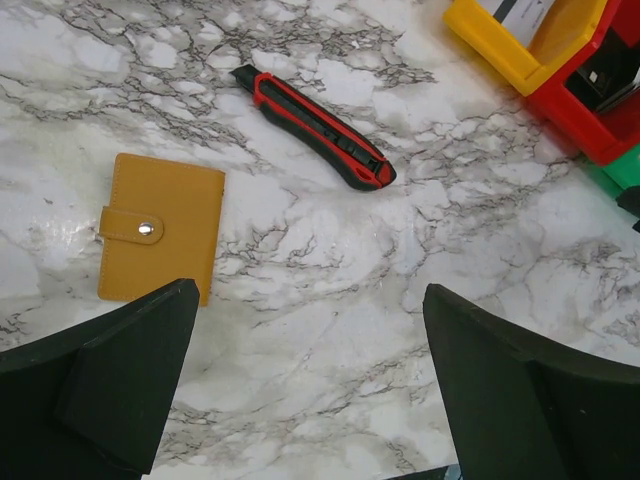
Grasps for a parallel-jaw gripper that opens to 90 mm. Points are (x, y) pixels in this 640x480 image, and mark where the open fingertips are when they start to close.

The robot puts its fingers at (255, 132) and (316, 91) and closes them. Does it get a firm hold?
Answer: Yes

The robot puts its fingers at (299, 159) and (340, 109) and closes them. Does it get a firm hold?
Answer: Yes

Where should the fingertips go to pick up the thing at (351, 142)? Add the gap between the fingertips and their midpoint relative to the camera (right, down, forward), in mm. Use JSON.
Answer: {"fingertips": [[298, 153], [332, 107]], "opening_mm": 55, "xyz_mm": [-6, -100, 340]}

